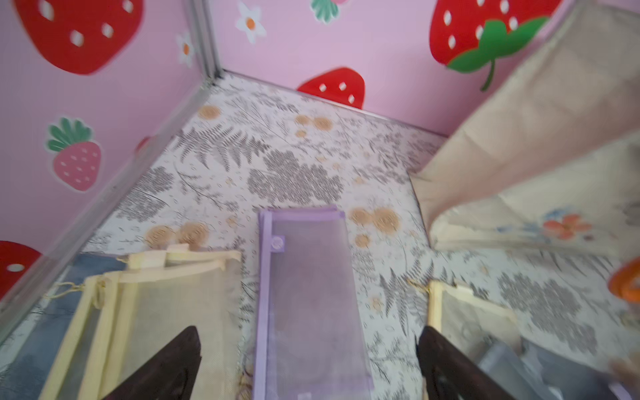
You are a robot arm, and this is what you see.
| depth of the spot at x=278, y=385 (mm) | 225 |
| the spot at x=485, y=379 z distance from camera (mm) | 65 |
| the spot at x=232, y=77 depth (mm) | 460 |
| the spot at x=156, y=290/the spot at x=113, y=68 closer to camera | spot at x=156, y=290 |
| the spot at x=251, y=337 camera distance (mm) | 242 |
